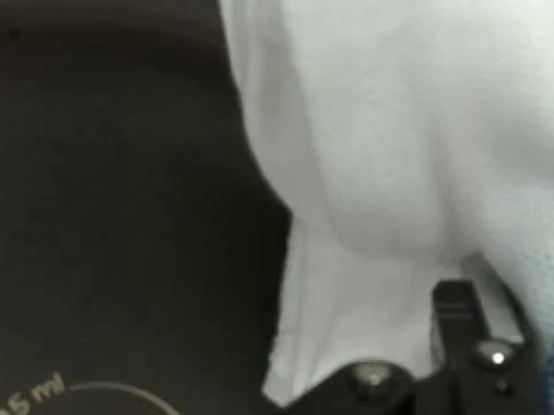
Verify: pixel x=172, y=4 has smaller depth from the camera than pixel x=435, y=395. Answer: No.
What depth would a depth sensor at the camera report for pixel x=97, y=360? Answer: 21.4 cm.
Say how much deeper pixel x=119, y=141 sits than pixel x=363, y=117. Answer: 6.3 cm.
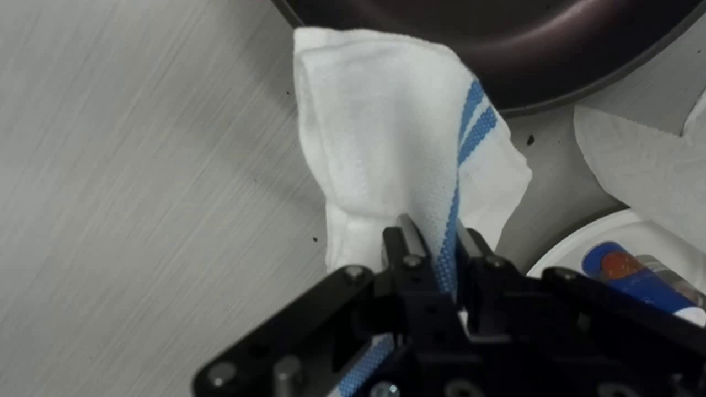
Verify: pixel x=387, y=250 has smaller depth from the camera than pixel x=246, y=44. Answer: Yes.
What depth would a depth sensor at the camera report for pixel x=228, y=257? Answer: 33.3 cm.
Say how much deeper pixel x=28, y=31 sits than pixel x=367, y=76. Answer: 9.6 cm.
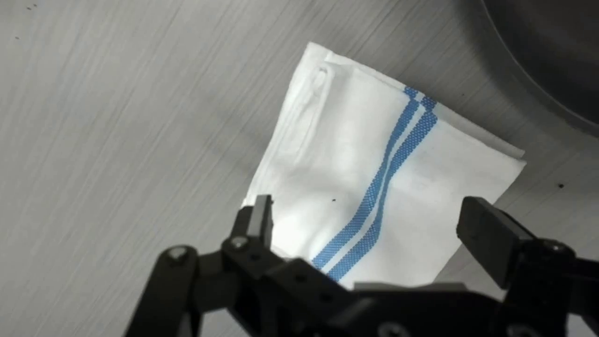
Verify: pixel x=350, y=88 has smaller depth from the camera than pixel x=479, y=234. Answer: No.
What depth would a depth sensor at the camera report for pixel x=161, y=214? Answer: 27.6 cm.
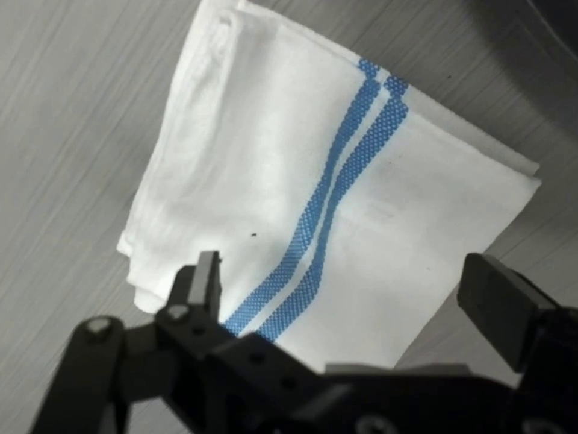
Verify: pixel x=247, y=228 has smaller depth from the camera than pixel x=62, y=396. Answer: No.
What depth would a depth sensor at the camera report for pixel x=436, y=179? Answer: 20.0 cm.
